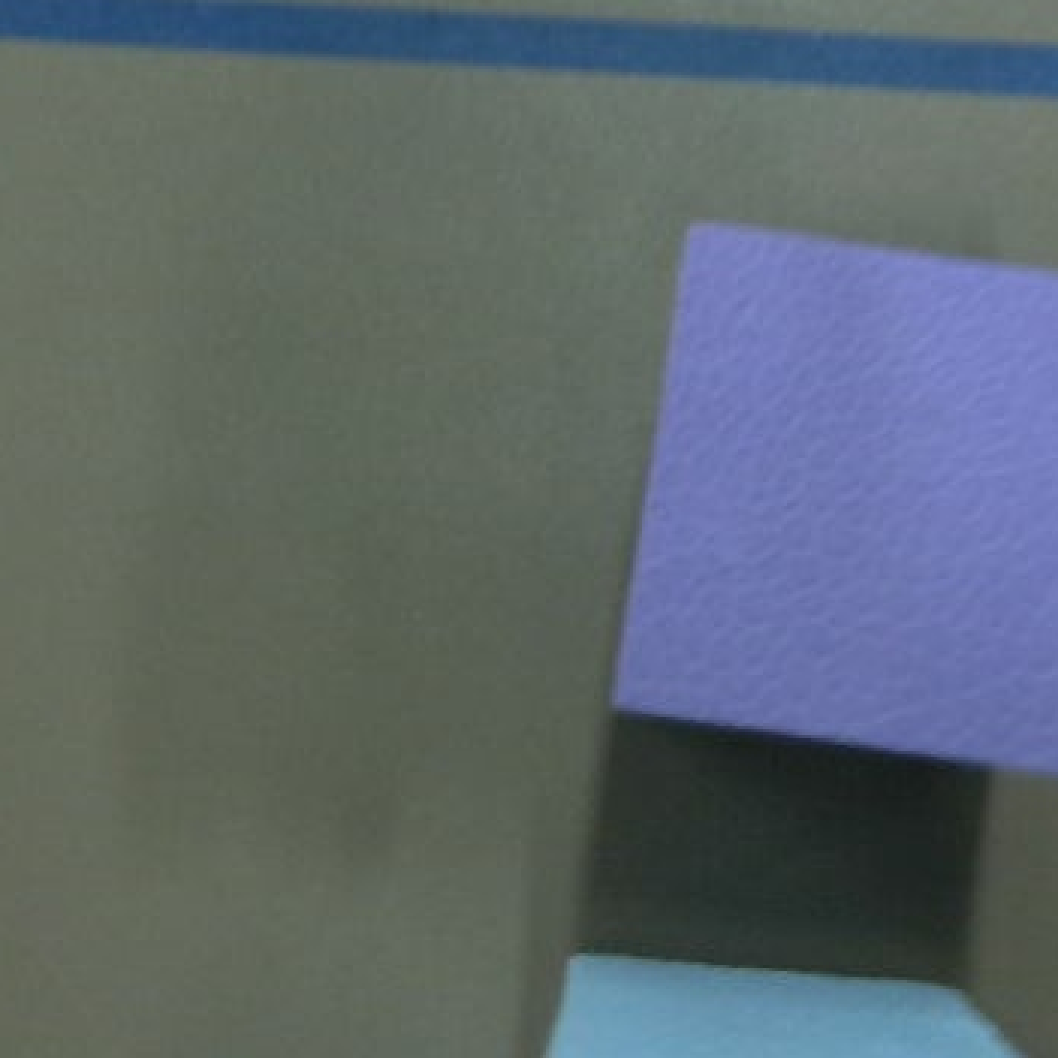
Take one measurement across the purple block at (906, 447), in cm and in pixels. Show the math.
True span ≈ 6.1 cm
Edge pixels: (864, 744), (933, 260)
Span in pixels = sqrt((933 - 864)^2 + (744 - 260)^2) = 489 px
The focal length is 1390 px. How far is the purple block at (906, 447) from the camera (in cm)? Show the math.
Distance from the camera = focal length * true span / span in pixels = 1390 * 6.1 / 489 = 17.3 cm
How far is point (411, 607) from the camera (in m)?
0.23
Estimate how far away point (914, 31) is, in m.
0.25
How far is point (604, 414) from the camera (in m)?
0.24
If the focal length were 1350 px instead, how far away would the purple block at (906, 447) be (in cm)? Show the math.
Distance from the camera = focal length * true span / span in pixels = 1350 * 6.1 / 489 = 16.8 cm
